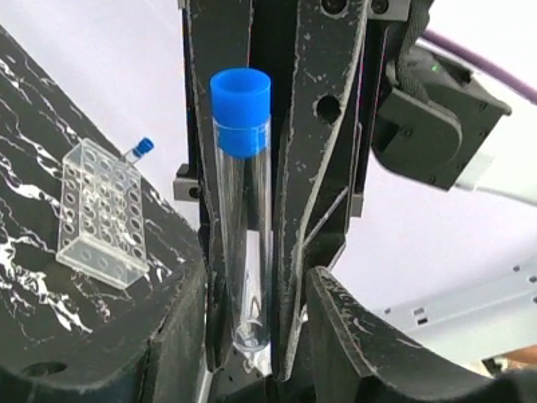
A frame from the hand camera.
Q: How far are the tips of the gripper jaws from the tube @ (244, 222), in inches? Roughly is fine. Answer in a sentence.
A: The gap between the jaw tips and the tube @ (244, 222) is about 1 inch.
